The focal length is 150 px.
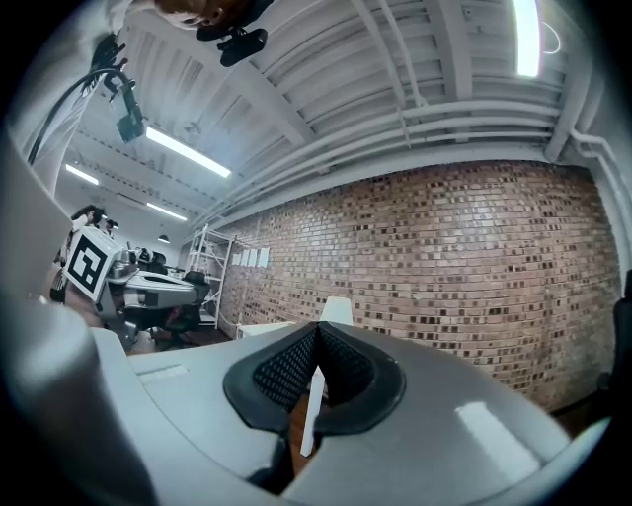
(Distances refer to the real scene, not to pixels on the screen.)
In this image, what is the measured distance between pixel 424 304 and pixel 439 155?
1.45m

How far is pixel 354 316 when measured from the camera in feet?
3.97

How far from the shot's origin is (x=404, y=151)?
4.413ft

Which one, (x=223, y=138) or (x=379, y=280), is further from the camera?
(x=223, y=138)

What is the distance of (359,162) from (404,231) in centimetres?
107.2

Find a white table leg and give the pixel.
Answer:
[310,409]

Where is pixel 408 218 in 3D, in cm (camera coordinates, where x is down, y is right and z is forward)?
(-28.2, 78.8, 117.6)

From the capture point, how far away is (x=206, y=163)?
1.42 metres

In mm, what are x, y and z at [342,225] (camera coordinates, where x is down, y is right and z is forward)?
(-265, 251, 1536)

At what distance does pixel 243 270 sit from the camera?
7.811 feet

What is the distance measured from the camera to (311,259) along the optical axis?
163.5 centimetres

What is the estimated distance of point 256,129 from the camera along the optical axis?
158.2 cm

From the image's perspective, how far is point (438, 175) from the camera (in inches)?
42.84

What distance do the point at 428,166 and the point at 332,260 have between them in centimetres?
137.1

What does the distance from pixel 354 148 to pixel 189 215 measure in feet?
19.19

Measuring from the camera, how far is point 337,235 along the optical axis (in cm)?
153.5

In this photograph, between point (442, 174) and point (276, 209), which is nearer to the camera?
point (442, 174)

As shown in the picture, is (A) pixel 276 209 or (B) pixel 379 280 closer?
(B) pixel 379 280
